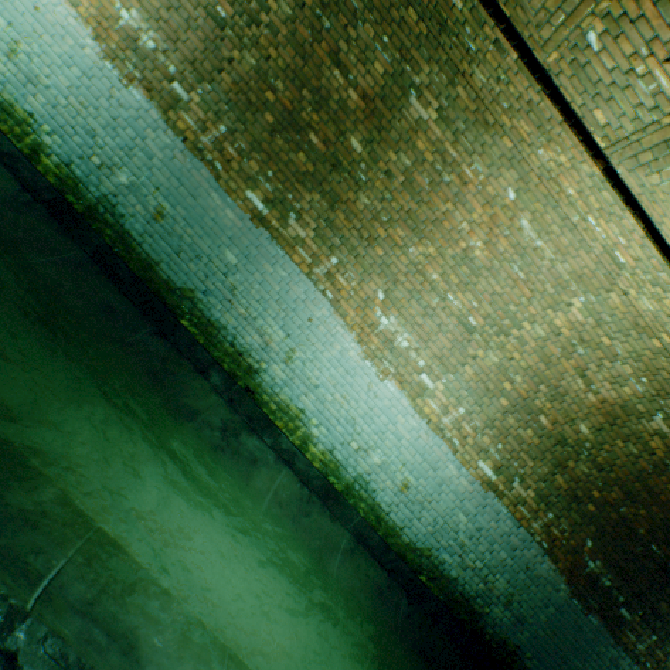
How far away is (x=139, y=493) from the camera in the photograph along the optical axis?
4.03 meters

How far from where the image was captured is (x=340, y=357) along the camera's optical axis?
634 centimetres

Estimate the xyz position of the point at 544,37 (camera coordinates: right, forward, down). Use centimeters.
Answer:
(161, 331, -226)

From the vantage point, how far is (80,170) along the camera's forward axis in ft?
19.8

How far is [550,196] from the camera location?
4617 mm

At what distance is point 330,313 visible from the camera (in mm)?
6290

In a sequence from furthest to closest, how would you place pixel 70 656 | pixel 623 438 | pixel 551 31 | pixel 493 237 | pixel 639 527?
1. pixel 639 527
2. pixel 623 438
3. pixel 493 237
4. pixel 551 31
5. pixel 70 656

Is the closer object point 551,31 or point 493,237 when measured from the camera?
point 551,31

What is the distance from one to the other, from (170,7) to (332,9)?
2173 millimetres

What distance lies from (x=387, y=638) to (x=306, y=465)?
91.8 inches

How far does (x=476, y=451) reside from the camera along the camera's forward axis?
6.50m

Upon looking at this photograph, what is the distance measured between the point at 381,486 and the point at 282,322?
2746 mm

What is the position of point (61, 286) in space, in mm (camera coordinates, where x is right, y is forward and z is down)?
(-3005, 5362, -536)

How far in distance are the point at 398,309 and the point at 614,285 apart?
2.67m

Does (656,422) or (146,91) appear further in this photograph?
(146,91)

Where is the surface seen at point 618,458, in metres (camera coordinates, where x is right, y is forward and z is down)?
(4.07, 6.13, 1.76)

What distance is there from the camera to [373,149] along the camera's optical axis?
18.6ft

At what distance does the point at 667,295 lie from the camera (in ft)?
13.1

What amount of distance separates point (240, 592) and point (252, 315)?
334cm

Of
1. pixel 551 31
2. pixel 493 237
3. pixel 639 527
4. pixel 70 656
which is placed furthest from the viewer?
pixel 639 527

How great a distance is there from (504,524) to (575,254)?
4.16 m

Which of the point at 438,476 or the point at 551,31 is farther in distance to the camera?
the point at 438,476

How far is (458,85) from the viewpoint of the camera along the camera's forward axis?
460 centimetres
